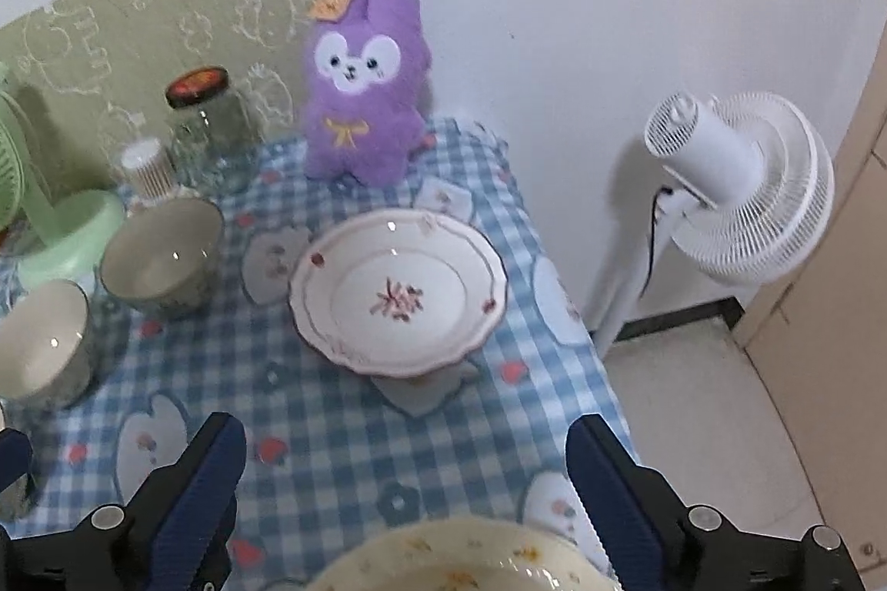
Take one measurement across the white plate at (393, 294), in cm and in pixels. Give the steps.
Physical size ≈ 17.3 cm
Opposite edges: (290, 293), (505, 293)
Size in the image = 505 − 290 = 215 px
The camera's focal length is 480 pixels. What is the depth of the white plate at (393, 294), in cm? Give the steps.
Distance = focal length × physical size / size in the image = 480 × 17.3 / 215 = 38.6 cm
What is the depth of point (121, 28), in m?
0.41
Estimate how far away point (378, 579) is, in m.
0.23
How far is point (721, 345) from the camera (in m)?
1.15
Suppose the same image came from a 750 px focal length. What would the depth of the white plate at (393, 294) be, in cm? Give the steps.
Distance = focal length × physical size / size in the image = 750 × 17.3 / 215 = 60.3 cm
